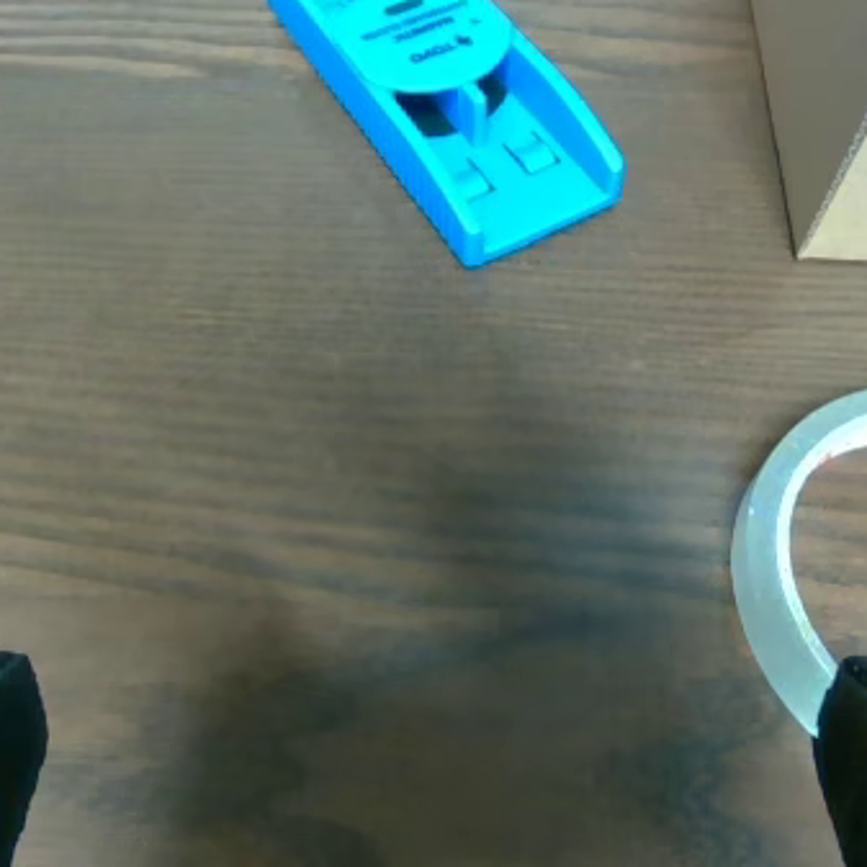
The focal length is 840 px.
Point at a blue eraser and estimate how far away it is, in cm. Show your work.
Position in the image: (482, 129)
Endpoints: (369, 135), (513, 27)
Size in the image = √((513 − 369)² + (135 − 27)²) = 180 px
Physical size ≈ 5.3 cm
Distance from the camera = focal length × physical size / size in the image = 840 × 5.3 / 180 = 24.7 cm
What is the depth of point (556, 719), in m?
0.173
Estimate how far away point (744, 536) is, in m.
0.181
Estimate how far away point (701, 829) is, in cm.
16.1
